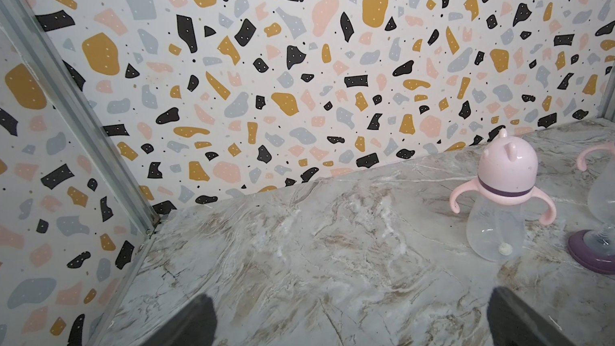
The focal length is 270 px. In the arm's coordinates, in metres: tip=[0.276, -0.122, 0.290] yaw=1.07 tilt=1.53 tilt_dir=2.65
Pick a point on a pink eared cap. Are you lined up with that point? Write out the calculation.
Pink eared cap: at (508, 165)
Where the gripper would land if it went straight down: below the picture
Offset right in the picture ≈ 0.192 m
Offset up in the picture ≈ 0.228 m
Picture right, in the arm's axes = (cos(yaw), sin(yaw)) = (cos(1.07), sin(1.07)) = (0.480, 0.877)
Picture up, in the arm's axes = (-sin(yaw), cos(yaw)) = (-0.877, 0.480)
Move = offset right × picture right + offset up × picture up = 0.192 × (0.480, 0.877) + 0.228 × (-0.877, 0.480) = (-0.108, 0.278) m
New position = tip + move = (0.276, -0.122) + (-0.108, 0.278) = (0.168, 0.156) m
Distance to move = √((-0.108)² + 0.278²) = 0.298 m
Lined up (within 0.02 m)? 0.298 ≥ 0.02, so no
